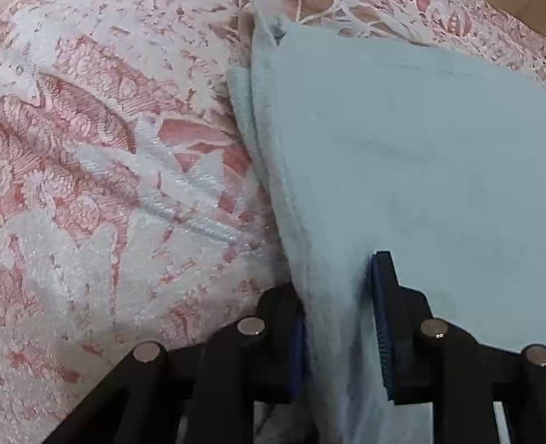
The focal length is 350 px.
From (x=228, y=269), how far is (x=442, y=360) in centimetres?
7.8

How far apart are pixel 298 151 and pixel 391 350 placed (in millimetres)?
84

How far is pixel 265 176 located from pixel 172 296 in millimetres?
55

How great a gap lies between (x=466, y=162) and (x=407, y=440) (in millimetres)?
145

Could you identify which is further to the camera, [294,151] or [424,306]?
[294,151]

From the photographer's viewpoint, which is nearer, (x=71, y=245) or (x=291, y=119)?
(x=71, y=245)

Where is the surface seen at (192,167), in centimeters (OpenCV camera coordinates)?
(-3.0, -1.9, 12.5)

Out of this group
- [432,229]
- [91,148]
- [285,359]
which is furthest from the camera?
[432,229]

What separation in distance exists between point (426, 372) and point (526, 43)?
47.2 centimetres

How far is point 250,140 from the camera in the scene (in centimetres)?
13.2

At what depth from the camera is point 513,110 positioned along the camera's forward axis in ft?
0.646

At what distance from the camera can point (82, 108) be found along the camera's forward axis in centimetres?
11.4

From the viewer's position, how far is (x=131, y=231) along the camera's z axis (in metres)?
0.113

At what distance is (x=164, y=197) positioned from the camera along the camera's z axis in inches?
4.66

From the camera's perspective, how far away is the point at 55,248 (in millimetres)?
100

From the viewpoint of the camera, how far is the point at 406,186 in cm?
15.1

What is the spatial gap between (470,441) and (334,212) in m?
0.098

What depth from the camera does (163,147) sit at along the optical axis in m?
0.123

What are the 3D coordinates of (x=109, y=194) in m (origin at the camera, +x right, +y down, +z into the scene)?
(-0.057, -0.008, 0.112)

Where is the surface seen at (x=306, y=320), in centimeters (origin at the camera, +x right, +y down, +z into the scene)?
(1.0, 3.3, 11.2)

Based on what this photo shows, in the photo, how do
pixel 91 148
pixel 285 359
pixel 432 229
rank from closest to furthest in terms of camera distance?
pixel 285 359 → pixel 91 148 → pixel 432 229

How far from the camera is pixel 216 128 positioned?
0.133 m

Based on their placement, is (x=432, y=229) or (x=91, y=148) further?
(x=432, y=229)
